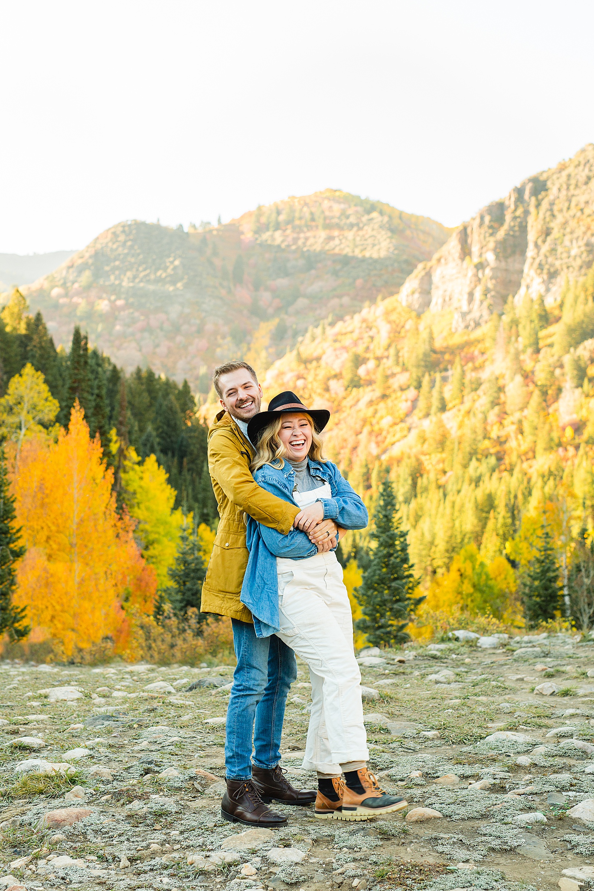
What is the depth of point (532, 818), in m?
3.545
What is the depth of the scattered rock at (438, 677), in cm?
811.7
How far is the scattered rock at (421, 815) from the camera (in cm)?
371.5
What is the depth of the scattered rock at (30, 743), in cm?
524.2
